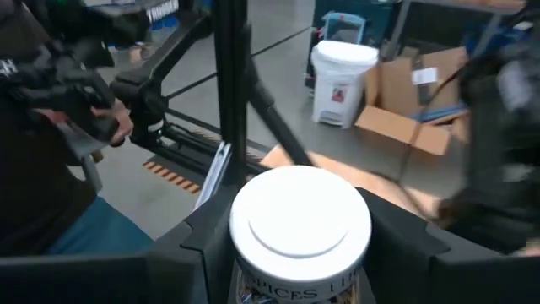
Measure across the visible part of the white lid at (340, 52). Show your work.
True size: about 46.2 cm
Endpoints: (315, 48), (377, 58)
Size in the image = sqrt((377 - 315)^2 + (58 - 48)^2) = 63 px
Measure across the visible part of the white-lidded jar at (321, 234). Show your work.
True size: about 4.1 cm
Endpoints: (231, 234), (370, 234)
Size in the image = 370 - 231 = 139 px
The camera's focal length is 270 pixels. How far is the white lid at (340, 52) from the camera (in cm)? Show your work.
Depth = focal length * true size / size in the image = 270 * 46.2 / 63 = 198.0 cm
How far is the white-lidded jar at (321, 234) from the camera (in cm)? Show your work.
Depth = focal length * true size / size in the image = 270 * 4.1 / 139 = 8.0 cm
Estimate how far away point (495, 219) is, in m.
0.301
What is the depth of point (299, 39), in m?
4.047
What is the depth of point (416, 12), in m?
2.332
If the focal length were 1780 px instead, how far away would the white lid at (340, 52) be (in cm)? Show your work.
Depth = focal length * true size / size in the image = 1780 * 46.2 / 63 = 1305.3 cm
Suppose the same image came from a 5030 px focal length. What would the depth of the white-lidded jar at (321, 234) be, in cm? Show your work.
Depth = focal length * true size / size in the image = 5030 * 4.1 / 139 = 148.4 cm
